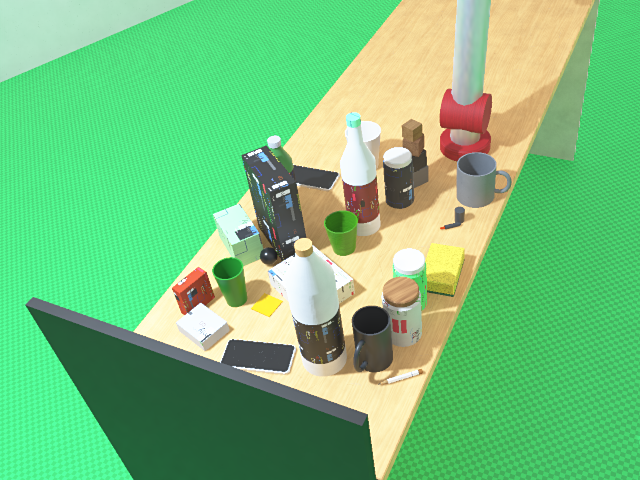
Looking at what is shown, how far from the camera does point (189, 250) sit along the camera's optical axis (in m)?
2.711

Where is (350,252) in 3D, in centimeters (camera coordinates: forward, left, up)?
(156.9, -6.8, -2.8)

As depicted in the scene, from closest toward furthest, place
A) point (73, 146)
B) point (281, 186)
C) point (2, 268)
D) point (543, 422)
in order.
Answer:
point (281, 186) < point (543, 422) < point (2, 268) < point (73, 146)

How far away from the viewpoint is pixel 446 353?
2222 mm

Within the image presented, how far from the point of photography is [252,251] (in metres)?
1.571

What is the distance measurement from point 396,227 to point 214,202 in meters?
1.430

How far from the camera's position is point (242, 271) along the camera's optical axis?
4.735ft

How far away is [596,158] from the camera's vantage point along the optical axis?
281.8cm

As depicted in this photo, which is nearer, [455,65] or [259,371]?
[259,371]

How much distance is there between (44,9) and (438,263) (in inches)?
126.80

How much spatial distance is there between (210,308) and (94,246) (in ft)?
4.770

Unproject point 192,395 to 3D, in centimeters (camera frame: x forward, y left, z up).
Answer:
(114.9, 20.8, -25.4)

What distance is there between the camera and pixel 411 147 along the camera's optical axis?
1637mm

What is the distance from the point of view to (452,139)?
1767mm

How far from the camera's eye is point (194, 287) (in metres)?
1.462

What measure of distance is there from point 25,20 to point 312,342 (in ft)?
10.773

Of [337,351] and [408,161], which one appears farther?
[408,161]

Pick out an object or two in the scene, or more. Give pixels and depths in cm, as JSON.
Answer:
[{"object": "mug", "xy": [480, 185], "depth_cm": 158.8}, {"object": "jar", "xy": [403, 310], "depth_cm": 129.2}]
